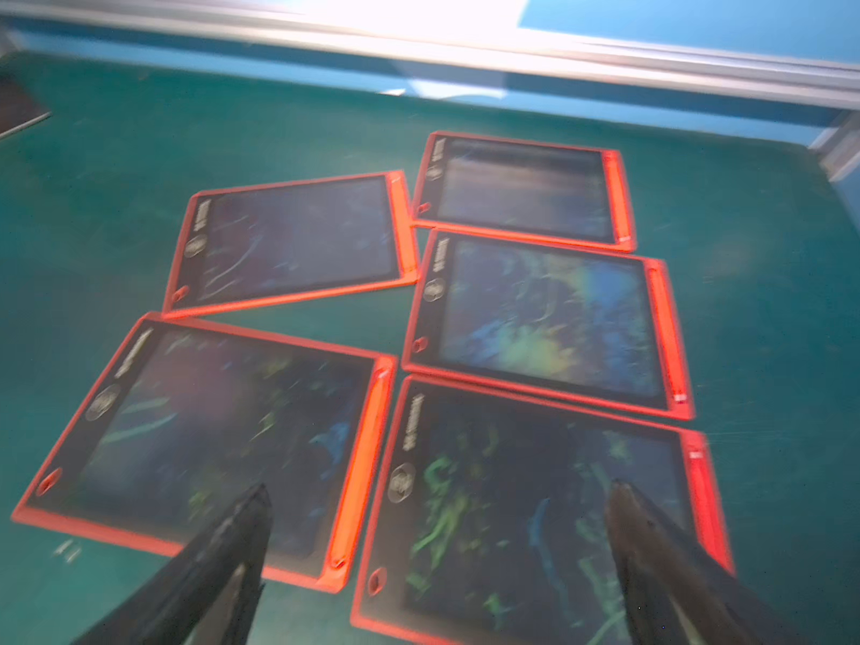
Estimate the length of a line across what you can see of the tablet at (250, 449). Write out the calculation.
Actual size ≈ 23.3 cm
Edges: (78, 411), (371, 476)
Size in the image = sqrt((371 - 78)^2 + (476 - 411)^2) = 300 px
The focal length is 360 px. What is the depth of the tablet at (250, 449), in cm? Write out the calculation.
Distance = focal length * actual size / size in the image = 360 * 23.3 / 300 = 28.0 cm
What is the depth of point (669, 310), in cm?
34.1
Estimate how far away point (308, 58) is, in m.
0.515
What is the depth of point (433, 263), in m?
0.363
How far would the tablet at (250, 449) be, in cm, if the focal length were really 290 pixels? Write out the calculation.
Distance = focal length * actual size / size in the image = 290 * 23.3 / 300 = 22.5 cm
